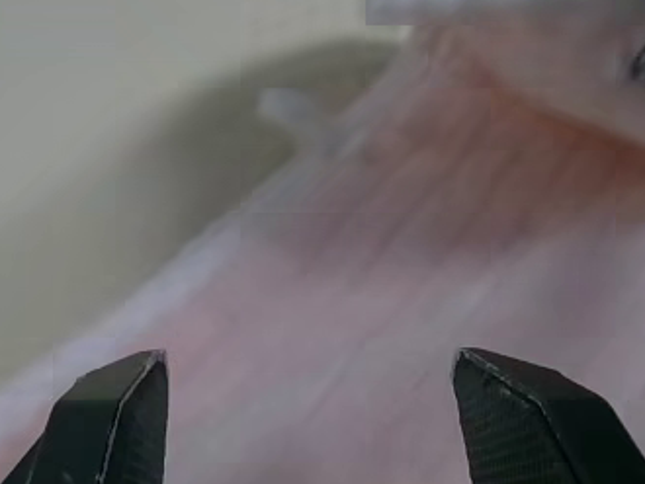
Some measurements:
[request] What distance separates pixel <378, 182> from the camera?
[reply] Its depth is about 0.237 metres.
[request] how far away is pixel <225, 319> from the camera in this shot
[reply] Estimated at 0.193 metres.
[request] What depth does the camera see pixel <542, 389> at?
[reply] Roughly 0.085 metres from the viewpoint.
[request] What's the distance to pixel <315, 287> from the camera position?
[reply] It's roughly 0.204 metres from the lens.
[request] Of pixel <128, 445> and pixel <364, 164>, which has the smaller depth?
[reply] It looks like pixel <128, 445> is nearer.
[request] Under 0.5 metres from the camera, pixel <172, 180>?
[reply] yes
[request] how far between pixel <172, 180> and pixel <542, 389>
[reply] 0.168 metres or so.
